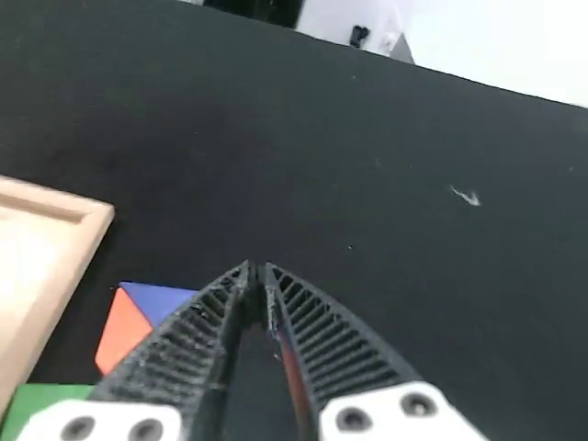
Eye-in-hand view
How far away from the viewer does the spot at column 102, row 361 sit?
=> The spot at column 102, row 361 sits about 0.171 m away.
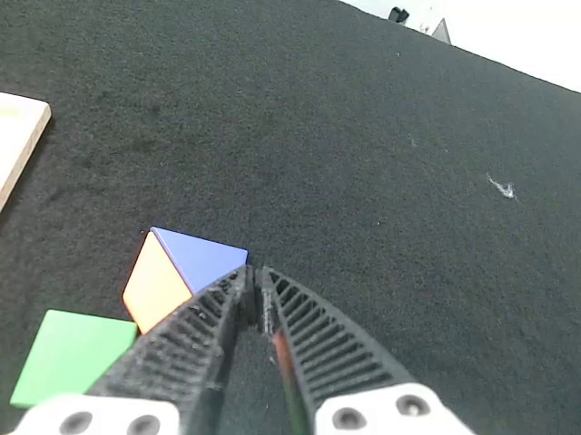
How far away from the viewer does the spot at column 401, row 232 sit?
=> The spot at column 401, row 232 sits about 0.232 m away.
